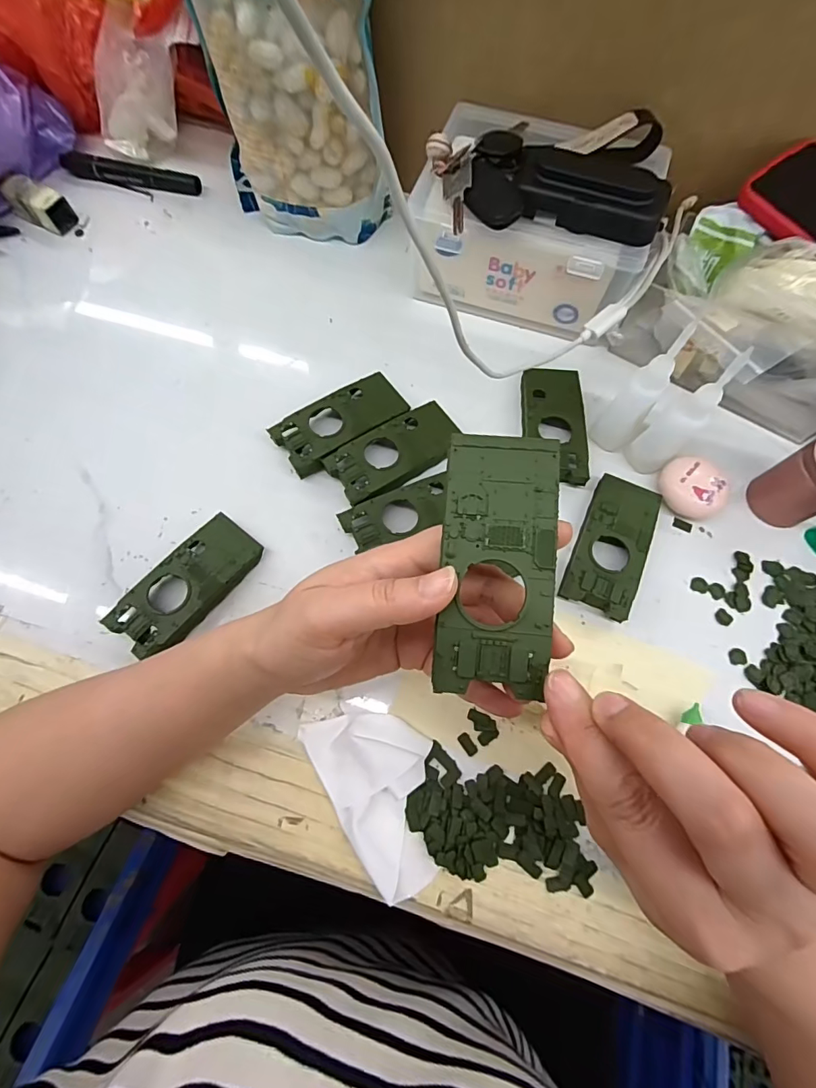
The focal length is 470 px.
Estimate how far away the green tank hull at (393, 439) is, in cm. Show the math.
Edges: (340, 482), (452, 422)
True size across the line of sight ≈ 9.9 cm
Size in pixels = √((452 - 340)² + (482 - 422)²) = 127 px
Distance = focal length · true size / size in pixels = 470 · 9.9 / 127 = 36.6 cm
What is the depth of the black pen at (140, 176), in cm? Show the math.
Edges: (60, 161), (202, 190)
True size across the line of sight ≈ 14.5 cm
Size in pixels = √((202 - 60)² + (190 - 161)²) = 145 px
Distance = focal length · true size / size in pixels = 470 · 14.5 / 145 = 47.0 cm
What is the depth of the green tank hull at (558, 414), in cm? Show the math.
Edges: (551, 369), (562, 483)
True size across the line of sight ≈ 9.1 cm
Size in pixels = √((562 - 551)² + (483 - 369)²) = 115 px
Distance = focal length · true size / size in pixels = 470 · 9.1 / 115 = 37.2 cm
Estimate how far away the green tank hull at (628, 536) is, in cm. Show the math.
Edges: (636, 485), (591, 607)
True size across the line of sight ≈ 9.4 cm
Size in pixels = √((636 - 591)² + (607 - 485)²) = 130 px
Distance = focal length · true size / size in pixels = 470 · 9.4 / 130 = 34.0 cm
